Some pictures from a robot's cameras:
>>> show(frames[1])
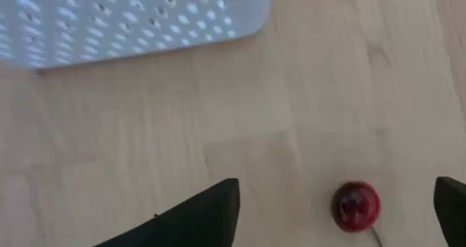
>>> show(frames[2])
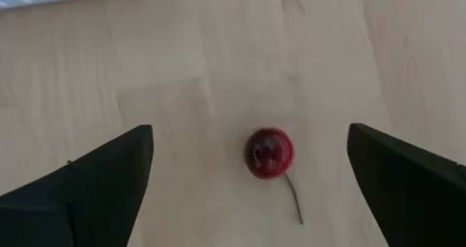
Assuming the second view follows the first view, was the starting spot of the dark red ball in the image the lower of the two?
yes
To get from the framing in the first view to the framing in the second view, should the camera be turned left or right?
right
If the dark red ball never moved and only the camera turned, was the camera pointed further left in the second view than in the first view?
no
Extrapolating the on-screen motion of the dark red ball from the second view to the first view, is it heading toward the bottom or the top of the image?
the bottom
